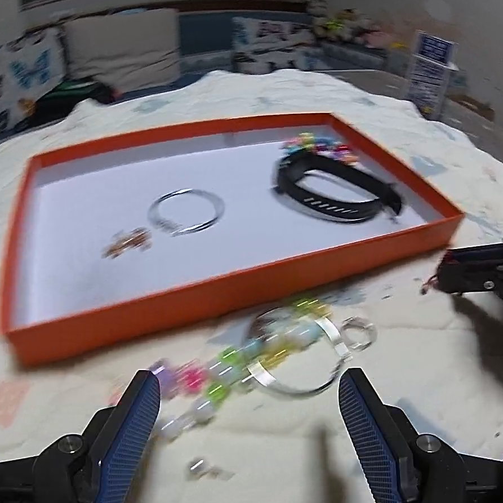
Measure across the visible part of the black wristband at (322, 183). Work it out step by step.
Actual size ≈ 8.5 cm
Endpoints: (278, 164), (381, 209)
Size in pixels = √((381 − 278)² + (209 − 164)²) = 112 px
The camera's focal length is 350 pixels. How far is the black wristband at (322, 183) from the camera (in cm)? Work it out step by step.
Depth = focal length × actual size / size in pixels = 350 × 8.5 / 112 = 26.6 cm
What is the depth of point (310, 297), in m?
0.194
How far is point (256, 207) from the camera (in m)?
0.248
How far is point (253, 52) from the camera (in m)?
1.744
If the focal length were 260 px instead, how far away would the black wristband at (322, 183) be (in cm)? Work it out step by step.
Depth = focal length × actual size / size in pixels = 260 × 8.5 / 112 = 19.7 cm
